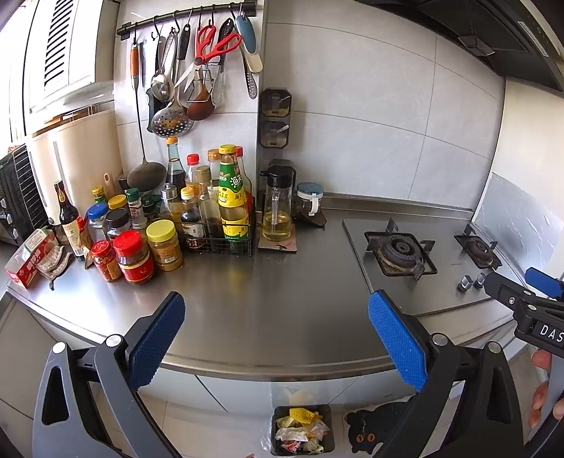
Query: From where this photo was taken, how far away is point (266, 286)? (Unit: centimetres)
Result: 49.4 cm
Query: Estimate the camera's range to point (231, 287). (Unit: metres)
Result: 0.483 m
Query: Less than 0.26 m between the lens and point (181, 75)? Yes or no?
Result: no
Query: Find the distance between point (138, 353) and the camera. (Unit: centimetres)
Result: 6.1 cm
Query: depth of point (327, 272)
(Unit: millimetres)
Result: 542 mm
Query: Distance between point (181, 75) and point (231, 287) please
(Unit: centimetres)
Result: 50.5 cm
